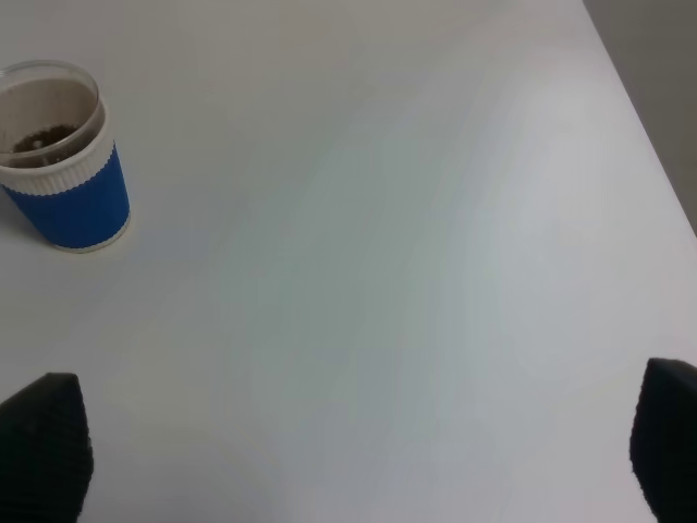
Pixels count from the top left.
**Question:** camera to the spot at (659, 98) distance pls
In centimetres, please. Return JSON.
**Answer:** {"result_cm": 80}

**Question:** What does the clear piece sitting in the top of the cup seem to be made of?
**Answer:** Clear plastic

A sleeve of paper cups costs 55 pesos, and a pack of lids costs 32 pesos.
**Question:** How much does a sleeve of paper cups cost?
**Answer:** A sleeve of paper cups costs 55 pesos.

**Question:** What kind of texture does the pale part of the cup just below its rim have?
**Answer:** Fine vertical ridges

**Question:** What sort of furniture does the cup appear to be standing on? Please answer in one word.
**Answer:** Table

